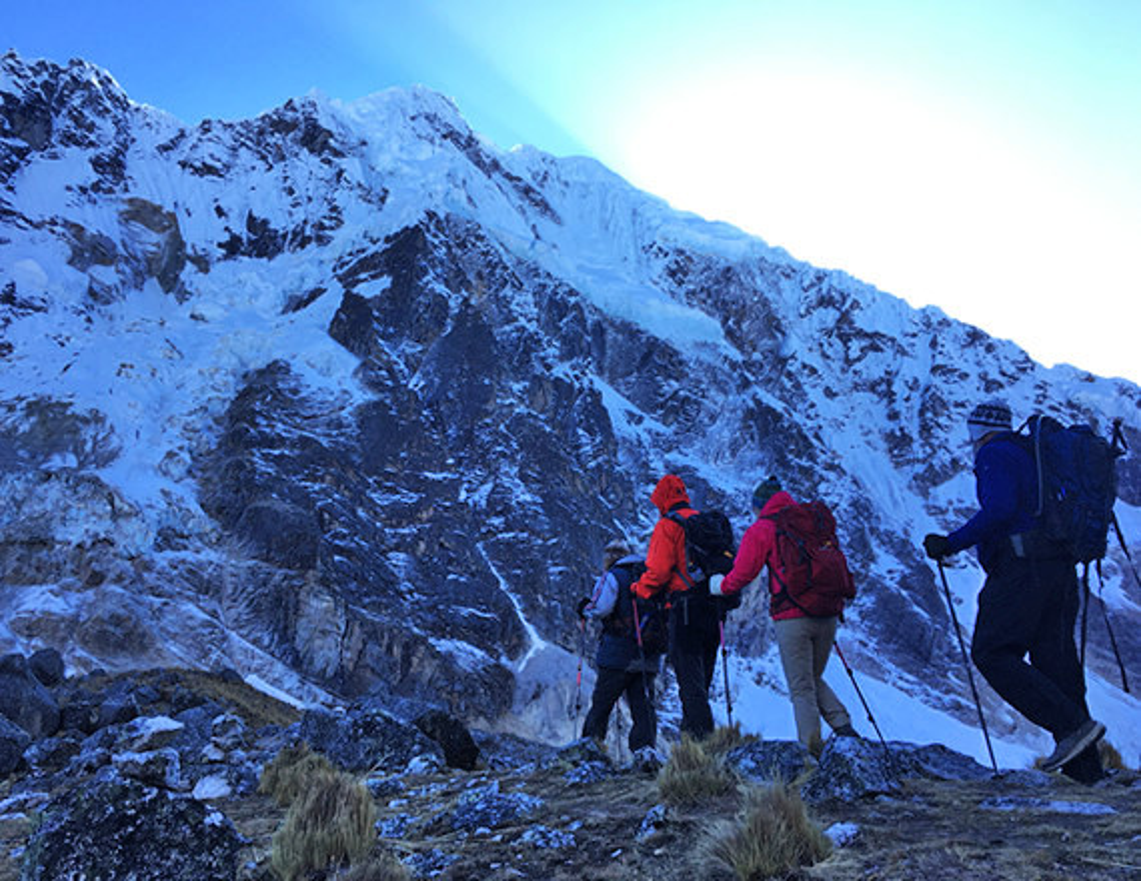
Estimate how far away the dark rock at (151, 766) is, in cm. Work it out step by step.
Endpoints: (112, 769), (181, 763)
Physical size ≈ 30.1 cm
Size in pixels = sqrt((181 - 112)^2 + (769 - 763)^2) = 69 px
Focal length ≈ 830 px
Depth = focal length * physical size / size in pixels = 830 * 30.1 / 69 = 362.1 cm
